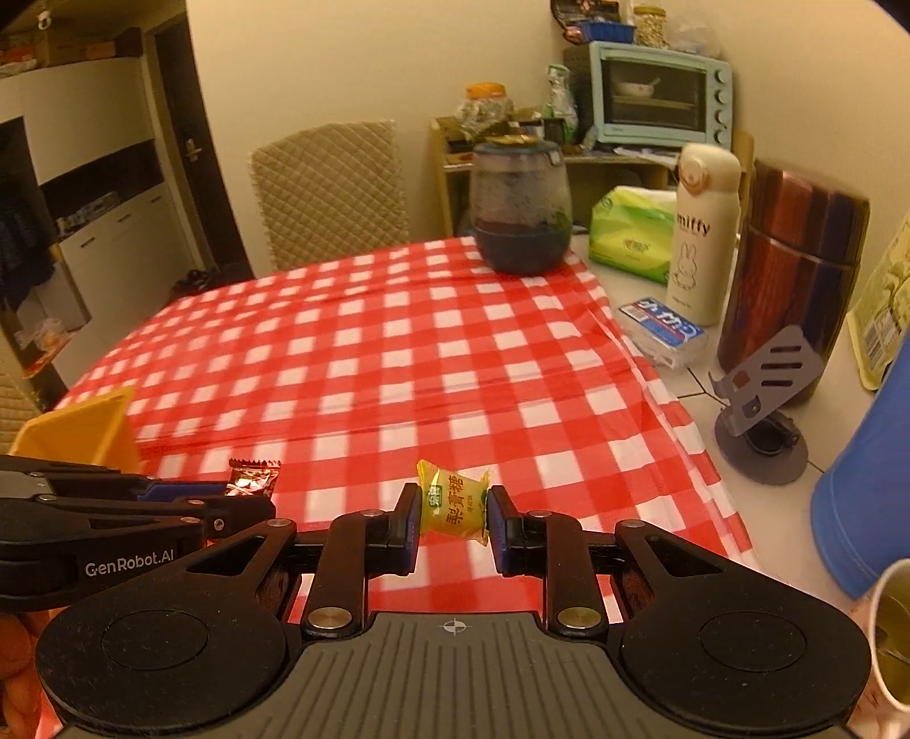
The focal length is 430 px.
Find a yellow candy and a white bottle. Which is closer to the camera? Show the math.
Yellow candy: pixel (453, 498), depth ≈ 14.1 cm
White bottle: pixel (709, 170), depth ≈ 29.7 cm
Compare the depths: 14.1 < 29.7
Answer: yellow candy
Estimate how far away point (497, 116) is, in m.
0.99
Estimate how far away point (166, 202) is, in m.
2.37
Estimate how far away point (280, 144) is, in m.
0.98
